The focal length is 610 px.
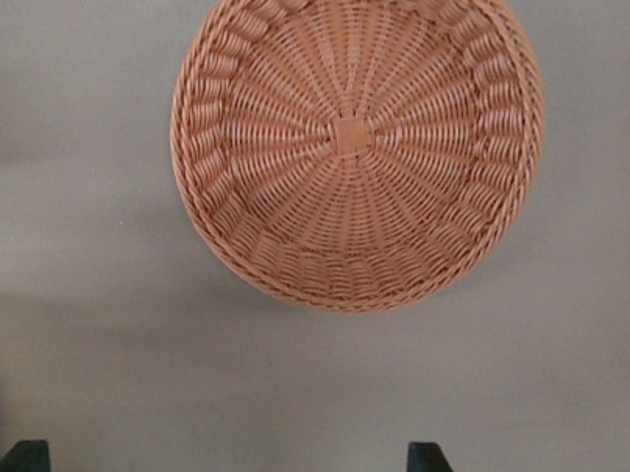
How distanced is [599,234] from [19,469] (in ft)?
1.821

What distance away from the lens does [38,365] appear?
0.580 meters

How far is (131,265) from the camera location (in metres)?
0.557

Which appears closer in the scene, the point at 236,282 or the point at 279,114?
the point at 279,114

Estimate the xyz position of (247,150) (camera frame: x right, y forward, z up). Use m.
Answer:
(-0.059, 0.519, 0.073)

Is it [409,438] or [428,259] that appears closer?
[428,259]

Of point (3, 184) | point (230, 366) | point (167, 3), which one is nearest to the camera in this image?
point (167, 3)

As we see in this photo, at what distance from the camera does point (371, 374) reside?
0.601 metres

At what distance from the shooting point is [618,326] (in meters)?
0.599

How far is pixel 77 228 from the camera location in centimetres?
54.4

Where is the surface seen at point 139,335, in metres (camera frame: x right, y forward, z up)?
(-0.171, 0.577, -0.097)

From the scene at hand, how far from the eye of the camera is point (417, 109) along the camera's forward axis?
516mm

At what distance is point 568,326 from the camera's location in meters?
0.597

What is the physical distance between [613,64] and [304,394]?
0.409 meters

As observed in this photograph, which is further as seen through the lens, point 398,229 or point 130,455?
point 130,455

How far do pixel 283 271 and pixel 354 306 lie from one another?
0.068m

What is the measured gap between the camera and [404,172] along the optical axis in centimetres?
53.0

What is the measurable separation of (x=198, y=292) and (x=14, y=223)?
0.180m

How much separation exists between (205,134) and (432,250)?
21.9 centimetres

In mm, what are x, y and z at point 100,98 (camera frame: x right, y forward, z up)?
(-185, 514, 118)

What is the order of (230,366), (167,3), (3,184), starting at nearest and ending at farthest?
(167,3)
(3,184)
(230,366)

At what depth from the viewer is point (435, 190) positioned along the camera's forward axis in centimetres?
53.8

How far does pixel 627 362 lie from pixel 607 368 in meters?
0.020
